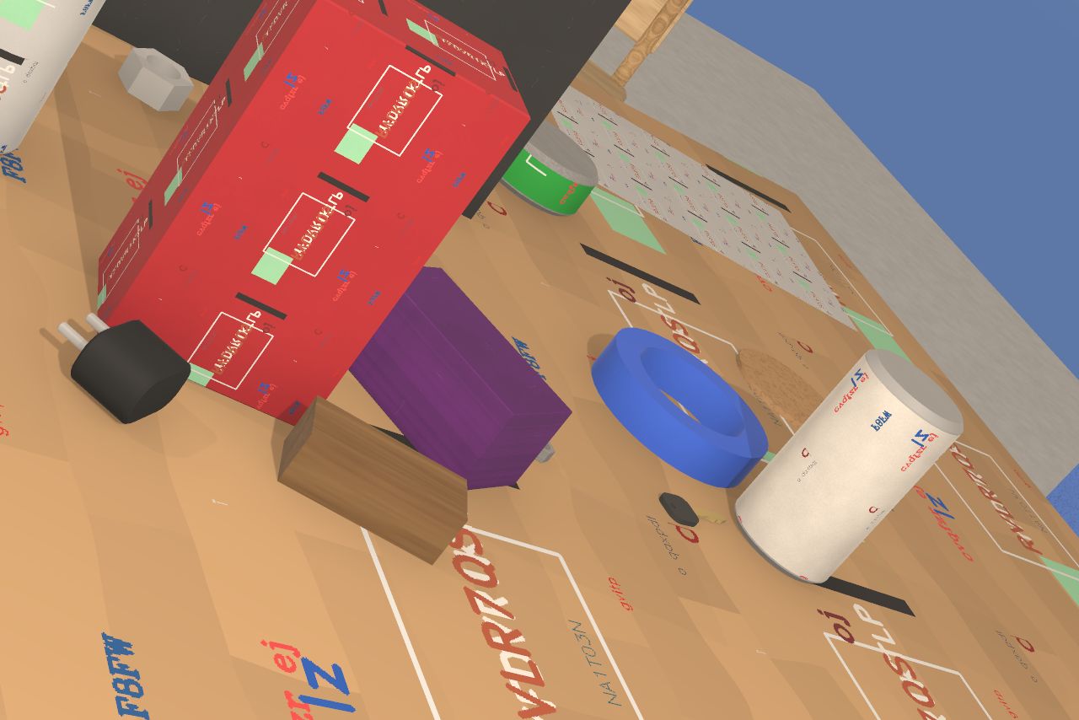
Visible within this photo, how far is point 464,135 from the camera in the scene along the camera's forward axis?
0.663 metres

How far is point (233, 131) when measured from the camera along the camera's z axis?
642 mm

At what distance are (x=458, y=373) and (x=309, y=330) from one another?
0.088m

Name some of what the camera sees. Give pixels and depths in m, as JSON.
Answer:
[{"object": "box", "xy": [308, 193], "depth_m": 0.663}, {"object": "can", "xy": [847, 466], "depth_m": 0.894}]

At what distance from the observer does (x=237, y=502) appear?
652mm

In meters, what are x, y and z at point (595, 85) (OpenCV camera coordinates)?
(0.093, -0.454, 2.809)

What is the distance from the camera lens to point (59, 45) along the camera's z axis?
0.719m

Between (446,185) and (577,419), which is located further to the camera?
(577,419)

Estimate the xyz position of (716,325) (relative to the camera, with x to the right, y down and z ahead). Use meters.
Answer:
(0.124, -0.024, 1.197)

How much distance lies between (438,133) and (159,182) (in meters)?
0.125

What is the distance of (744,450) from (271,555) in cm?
39.2

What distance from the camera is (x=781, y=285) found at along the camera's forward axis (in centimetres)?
139.0

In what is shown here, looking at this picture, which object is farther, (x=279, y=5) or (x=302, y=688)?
(x=279, y=5)

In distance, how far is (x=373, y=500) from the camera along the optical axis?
0.688 metres

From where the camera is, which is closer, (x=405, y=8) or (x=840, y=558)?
(x=405, y=8)

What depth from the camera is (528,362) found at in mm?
937

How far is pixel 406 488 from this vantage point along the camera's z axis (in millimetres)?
686

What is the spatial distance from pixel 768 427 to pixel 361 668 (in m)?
0.530
